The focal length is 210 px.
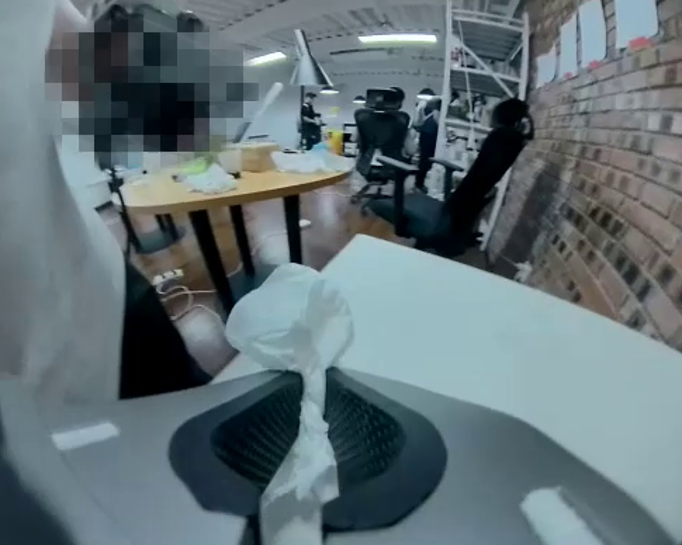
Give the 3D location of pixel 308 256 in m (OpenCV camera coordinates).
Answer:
(-0.248, -0.125, 1.618)

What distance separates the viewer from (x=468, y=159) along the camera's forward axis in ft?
5.141

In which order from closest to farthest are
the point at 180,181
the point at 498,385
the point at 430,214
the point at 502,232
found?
the point at 498,385
the point at 180,181
the point at 430,214
the point at 502,232

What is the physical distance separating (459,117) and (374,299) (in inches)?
81.04

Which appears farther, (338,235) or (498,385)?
(338,235)

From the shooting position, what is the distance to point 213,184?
1.433ft

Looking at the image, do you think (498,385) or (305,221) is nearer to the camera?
(498,385)

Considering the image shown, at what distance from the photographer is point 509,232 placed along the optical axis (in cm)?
125.8

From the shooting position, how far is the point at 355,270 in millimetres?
198

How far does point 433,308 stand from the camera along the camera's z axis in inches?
6.51

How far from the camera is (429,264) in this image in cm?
21.4

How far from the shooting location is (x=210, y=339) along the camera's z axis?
0.961 metres

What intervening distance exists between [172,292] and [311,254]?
1.052 metres

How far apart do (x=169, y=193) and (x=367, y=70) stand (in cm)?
507.5

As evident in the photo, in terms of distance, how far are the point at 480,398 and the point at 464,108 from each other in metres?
2.163

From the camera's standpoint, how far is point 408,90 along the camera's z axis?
3614 millimetres

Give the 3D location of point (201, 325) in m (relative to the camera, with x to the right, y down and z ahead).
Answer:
(-0.764, 0.303, 1.015)
